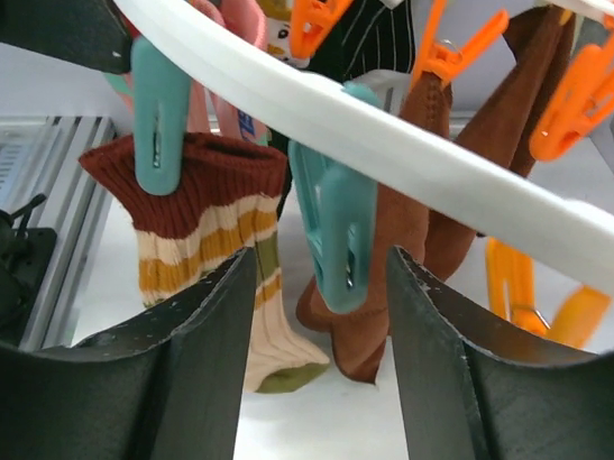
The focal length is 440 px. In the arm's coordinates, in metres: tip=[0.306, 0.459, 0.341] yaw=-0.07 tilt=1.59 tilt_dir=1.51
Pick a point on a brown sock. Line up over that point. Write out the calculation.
Brown sock: pixel (430, 111)
Spot straight below the gripper: (321, 258)
Error right in the picture: about 0.050 m
Error up in the picture: about 0.086 m
Picture right, in the arm's axes = (cos(yaw), sin(yaw)) = (cos(-0.07), sin(-0.07)) = (0.998, -0.070)
Picture up, in the arm's axes = (-sin(yaw), cos(yaw)) = (0.070, 0.998)
Move = error right * picture right + error up * picture up = 0.050 * (0.998, -0.070) + 0.086 * (0.070, 0.998) = (0.056, 0.082) m
New position = tip + move = (0.306, 0.459) + (0.056, 0.082) = (0.362, 0.541) m
Length of the move = sqrt(0.056^2 + 0.082^2) = 0.099 m
Lined up already (within 0.02 m)? 0.099 >= 0.02, so no
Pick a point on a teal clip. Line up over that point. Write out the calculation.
Teal clip: pixel (328, 211)
Spot straight below the gripper: (321, 258)
Error right in the picture: about -0.001 m
Error up in the picture: about -0.004 m
Picture right, in the arm's axes = (cos(yaw), sin(yaw)) = (cos(-0.07), sin(-0.07)) = (0.998, -0.070)
Picture up, in the arm's axes = (-sin(yaw), cos(yaw)) = (0.070, 0.998)
Move = error right * picture right + error up * picture up = -0.001 * (0.998, -0.070) + (-0.004) * (0.070, 0.998) = (-0.001, -0.004) m
New position = tip + move = (0.306, 0.459) + (-0.001, -0.004) = (0.305, 0.455) m
Length of the move = sqrt((-0.001)^2 + (-0.004)^2) = 0.004 m
Lined up already (within 0.02 m)? 0.004 < 0.02, so yes
